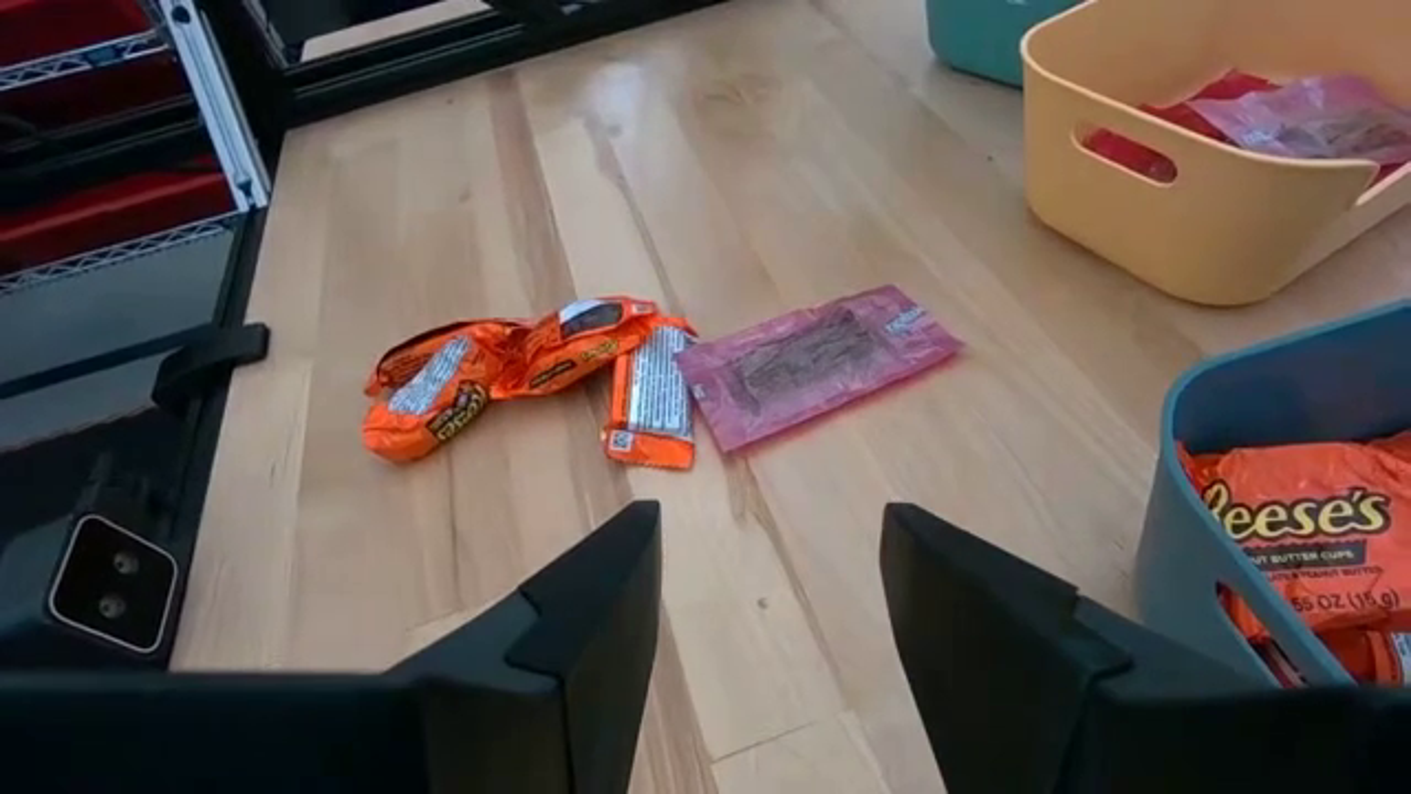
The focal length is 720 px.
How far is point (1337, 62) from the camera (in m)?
0.361
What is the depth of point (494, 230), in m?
0.426
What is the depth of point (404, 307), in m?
0.390
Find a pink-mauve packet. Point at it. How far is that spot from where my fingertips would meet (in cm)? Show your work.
Where the fingertips would meet: at (777, 524), depth ≈ 10.9 cm
Pink-mauve packet: at (772, 376), depth ≈ 31.0 cm
Forward = object depth - fingertip depth = 31.0 - 10.9 = 20.1 cm
Right of the fingertips ≈ 1.7 cm
Down from the fingertips ≈ -2.9 cm
Total distance = √(forward² + right² + down²) = √(20.1² + 1.7² + (-2.9)²) = 20.4 cm
